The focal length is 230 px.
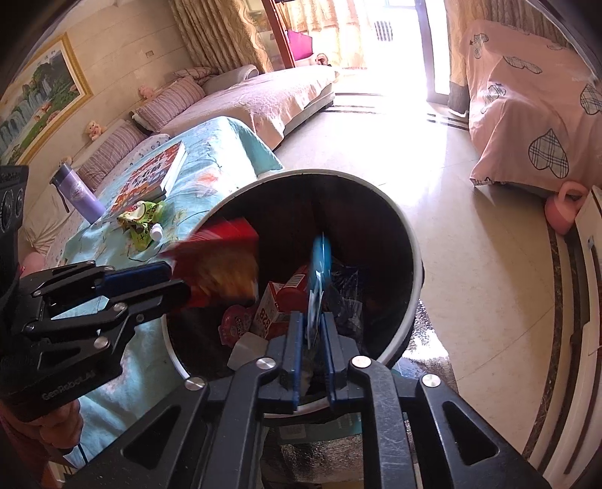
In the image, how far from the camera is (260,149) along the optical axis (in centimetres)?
65.1

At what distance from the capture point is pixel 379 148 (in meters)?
1.108

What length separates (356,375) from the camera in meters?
0.073

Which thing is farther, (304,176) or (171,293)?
(304,176)

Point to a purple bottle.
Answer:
[77,193]

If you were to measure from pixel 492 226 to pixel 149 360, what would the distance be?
3.300ft

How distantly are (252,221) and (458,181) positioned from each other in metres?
1.004

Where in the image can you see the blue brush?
(320, 259)

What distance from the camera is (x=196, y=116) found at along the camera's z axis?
124.4 cm

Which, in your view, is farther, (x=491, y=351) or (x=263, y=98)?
(x=263, y=98)

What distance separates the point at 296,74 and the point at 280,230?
1649 mm

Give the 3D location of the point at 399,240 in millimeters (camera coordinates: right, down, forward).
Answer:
(65, -12, 151)

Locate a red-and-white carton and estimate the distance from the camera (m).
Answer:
(272,312), 0.230 m

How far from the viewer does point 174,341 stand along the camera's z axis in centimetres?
14.7

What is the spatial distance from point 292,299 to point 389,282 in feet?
0.298

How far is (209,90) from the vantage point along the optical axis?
1799mm

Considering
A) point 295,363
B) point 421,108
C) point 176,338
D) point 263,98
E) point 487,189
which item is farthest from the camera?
point 421,108

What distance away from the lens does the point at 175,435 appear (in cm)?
4.1

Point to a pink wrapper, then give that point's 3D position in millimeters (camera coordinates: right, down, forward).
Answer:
(235,327), at (-74, 73, 230)

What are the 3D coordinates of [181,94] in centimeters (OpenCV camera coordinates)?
(-121.9, -161.3, 160.3)

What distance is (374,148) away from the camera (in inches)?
43.78
